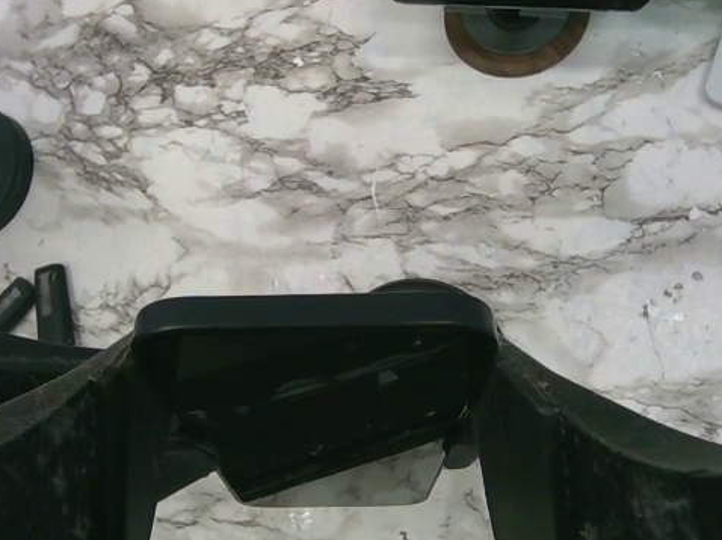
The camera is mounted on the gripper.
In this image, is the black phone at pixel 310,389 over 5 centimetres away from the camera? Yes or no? yes
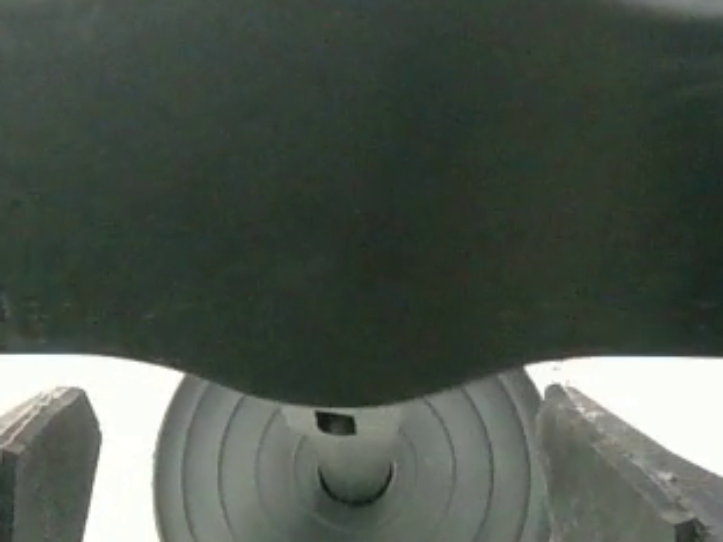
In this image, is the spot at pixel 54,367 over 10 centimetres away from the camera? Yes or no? yes
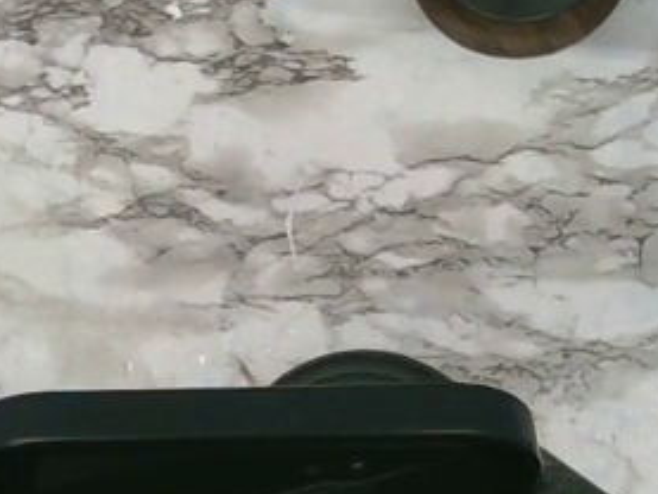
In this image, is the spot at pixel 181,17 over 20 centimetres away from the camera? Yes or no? yes
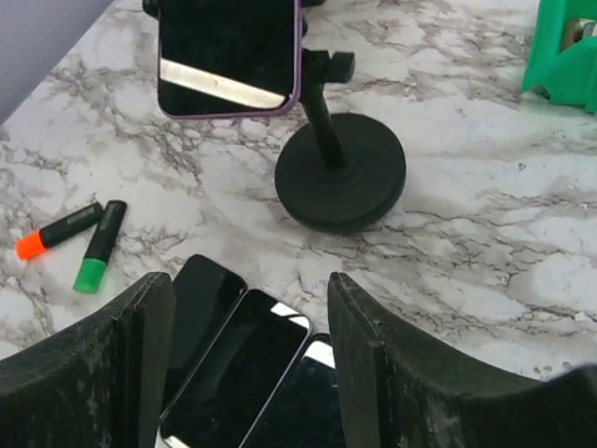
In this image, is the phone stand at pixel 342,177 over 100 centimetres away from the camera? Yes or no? no
